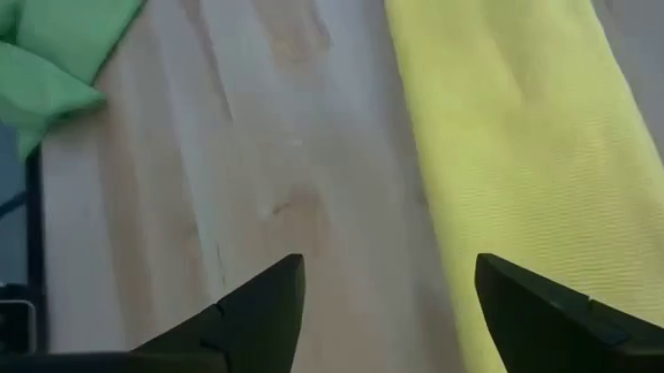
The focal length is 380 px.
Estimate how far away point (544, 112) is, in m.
0.18
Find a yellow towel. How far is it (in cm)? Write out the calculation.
Pixel: (552, 197)
Edges: (432, 212), (654, 149)
Size in pixels = sqrt((654 - 432)^2 + (212 - 149)^2) = 231 px
Actual size ≈ 10.2 cm
Distance from the camera = focal length * actual size / size in pixels = 380 * 10.2 / 231 = 16.8 cm
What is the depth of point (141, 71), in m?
0.31
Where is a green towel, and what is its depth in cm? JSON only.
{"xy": [60, 35], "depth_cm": 32.8}
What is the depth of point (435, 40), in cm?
21.0
